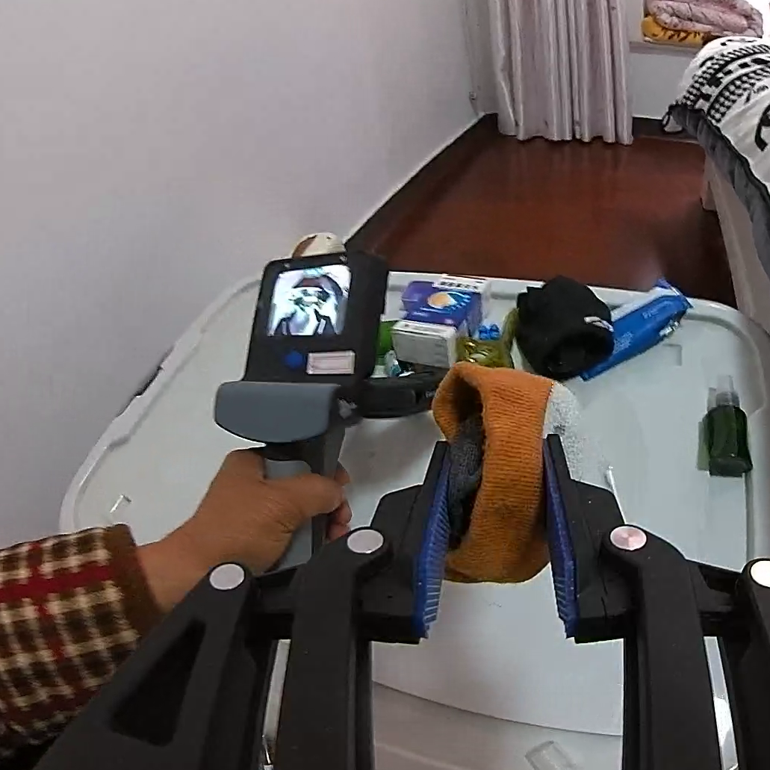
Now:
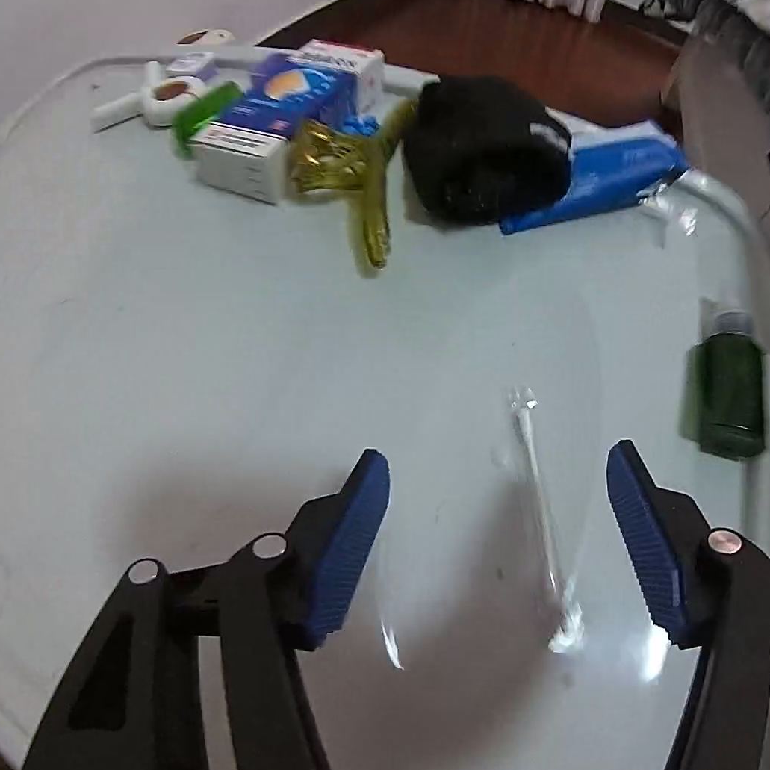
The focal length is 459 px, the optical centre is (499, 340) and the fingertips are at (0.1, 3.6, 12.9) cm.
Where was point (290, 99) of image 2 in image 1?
[447, 308]
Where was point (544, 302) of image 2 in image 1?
[612, 414]
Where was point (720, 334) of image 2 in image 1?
[716, 407]
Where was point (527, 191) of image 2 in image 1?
[592, 356]
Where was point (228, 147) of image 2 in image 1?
[418, 332]
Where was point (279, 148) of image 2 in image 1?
[452, 333]
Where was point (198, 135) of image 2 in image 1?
[395, 326]
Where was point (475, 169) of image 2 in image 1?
[561, 349]
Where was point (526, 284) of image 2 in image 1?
[600, 407]
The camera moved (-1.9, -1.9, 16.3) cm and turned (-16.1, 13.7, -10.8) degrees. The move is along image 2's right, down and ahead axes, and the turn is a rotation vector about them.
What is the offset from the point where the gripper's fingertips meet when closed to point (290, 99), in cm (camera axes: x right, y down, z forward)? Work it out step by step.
In image 1: (447, 308)
Lens distortion: too large to triangulate
Depth: about 18.8 cm
Right of the camera: about -10.4 cm
Down from the camera: about -12.0 cm
From the fingertips = (right, down, depth) - fingertips = (-10.4, -12.0, 18.8) - (0.1, 3.6, 12.9) = (-10.5, -15.6, 5.9) cm
If I closed now, would that point be between the fingertips? no
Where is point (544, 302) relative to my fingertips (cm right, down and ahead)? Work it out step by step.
In image 1: (612, 414)
Lens distortion: too large to triangulate
Depth: about 19.5 cm
Right of the camera = (x - centre x) * depth / focal length = (544 - 499) * 19.5 / 459 = 1.9 cm
Down from the camera = (y - centre y) * depth / focal length = (302 - 340) * 19.5 / 459 = -1.6 cm
From the fingertips = (right, down, depth) - fingertips = (1.9, -1.6, 19.5) - (0.1, 3.6, 12.9) = (1.8, -5.2, 6.6) cm
If I closed now, would that point be between the fingertips? no
